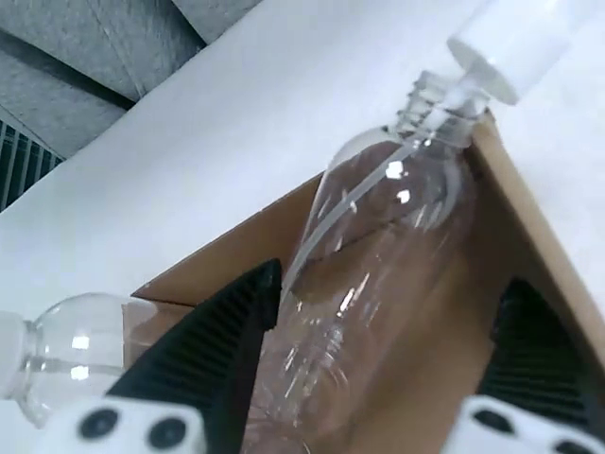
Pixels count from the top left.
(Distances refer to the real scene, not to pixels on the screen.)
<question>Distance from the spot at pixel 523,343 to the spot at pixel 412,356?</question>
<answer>~6.9 centimetres</answer>
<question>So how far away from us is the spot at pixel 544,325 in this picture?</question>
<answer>~10.6 centimetres</answer>
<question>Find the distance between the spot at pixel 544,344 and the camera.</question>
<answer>~9.8 centimetres</answer>
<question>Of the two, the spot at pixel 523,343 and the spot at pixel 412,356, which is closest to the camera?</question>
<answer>The spot at pixel 523,343</answer>
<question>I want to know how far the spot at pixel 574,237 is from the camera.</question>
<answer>~14.3 centimetres</answer>
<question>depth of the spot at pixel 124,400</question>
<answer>~8.0 centimetres</answer>
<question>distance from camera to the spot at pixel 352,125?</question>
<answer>~21.8 centimetres</answer>
